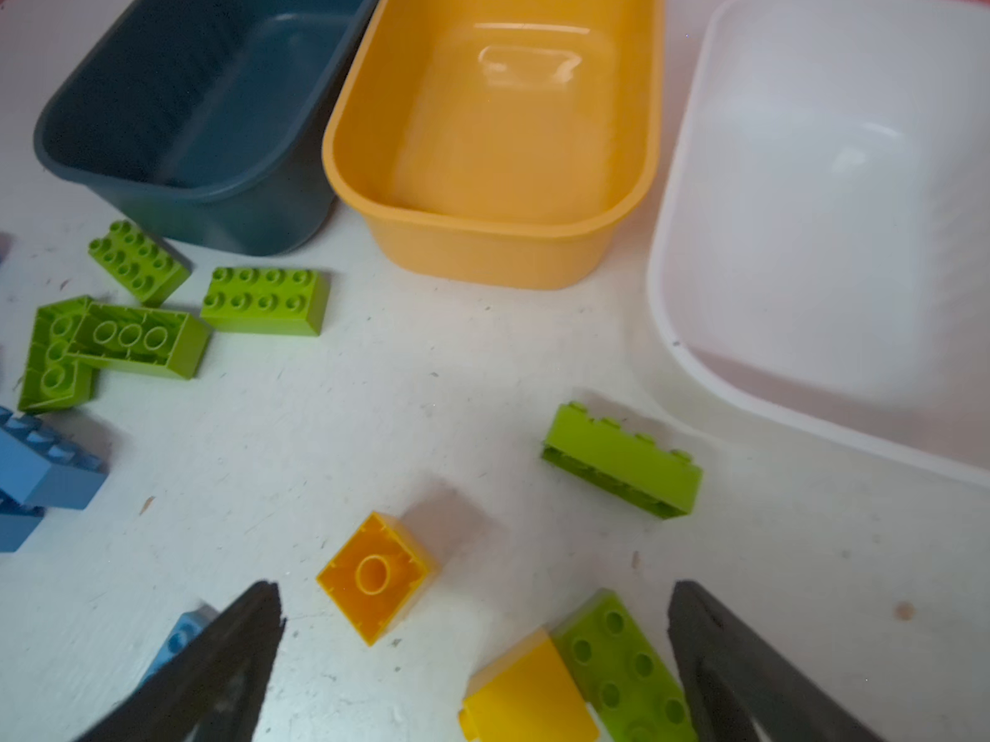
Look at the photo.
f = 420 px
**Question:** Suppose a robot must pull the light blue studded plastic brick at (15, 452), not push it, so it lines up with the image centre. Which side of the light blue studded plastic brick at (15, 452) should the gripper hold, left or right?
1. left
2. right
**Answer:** 2

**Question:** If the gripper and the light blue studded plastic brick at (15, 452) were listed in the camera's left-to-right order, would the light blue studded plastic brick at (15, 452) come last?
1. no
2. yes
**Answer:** 1

